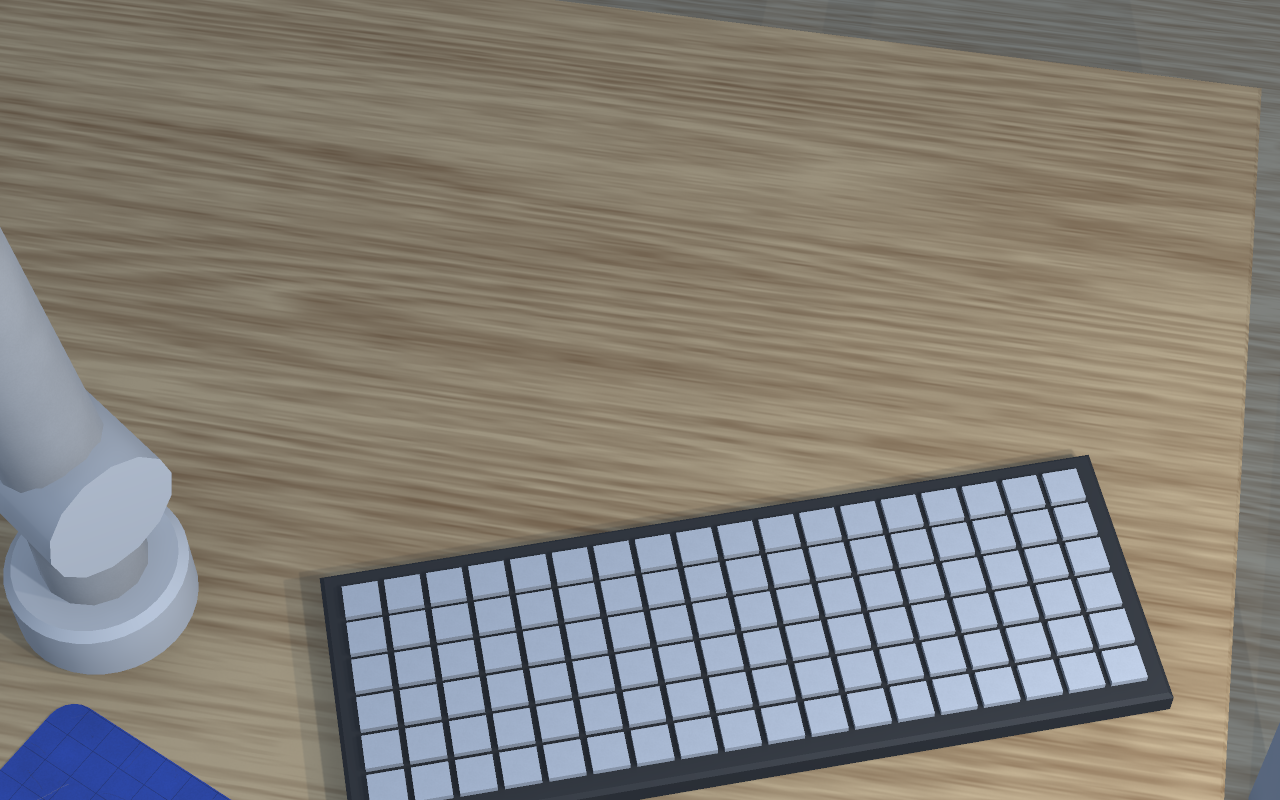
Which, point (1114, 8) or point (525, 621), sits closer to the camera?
point (525, 621)

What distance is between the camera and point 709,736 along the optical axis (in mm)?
1057

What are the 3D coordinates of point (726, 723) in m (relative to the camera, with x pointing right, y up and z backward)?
(0.037, -0.139, -1.061)

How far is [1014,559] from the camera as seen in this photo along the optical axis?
1.107m

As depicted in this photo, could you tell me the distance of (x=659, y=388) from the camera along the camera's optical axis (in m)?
1.186

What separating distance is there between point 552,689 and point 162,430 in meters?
0.242

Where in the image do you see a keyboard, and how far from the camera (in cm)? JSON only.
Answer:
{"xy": [742, 643], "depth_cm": 108.7}

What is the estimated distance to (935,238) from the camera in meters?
1.238

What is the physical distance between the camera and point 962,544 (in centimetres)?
111.2

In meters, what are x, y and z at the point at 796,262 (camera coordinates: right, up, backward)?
(0.078, 0.068, -1.230)

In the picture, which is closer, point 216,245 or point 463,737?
point 463,737

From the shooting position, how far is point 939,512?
112.2 centimetres

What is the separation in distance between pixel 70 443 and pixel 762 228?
400mm

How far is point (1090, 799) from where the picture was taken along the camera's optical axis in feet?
3.466

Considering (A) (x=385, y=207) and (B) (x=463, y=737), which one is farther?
(A) (x=385, y=207)

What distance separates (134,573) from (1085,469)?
0.432 m

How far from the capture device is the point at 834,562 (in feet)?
3.634

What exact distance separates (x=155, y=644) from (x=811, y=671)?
0.949 feet
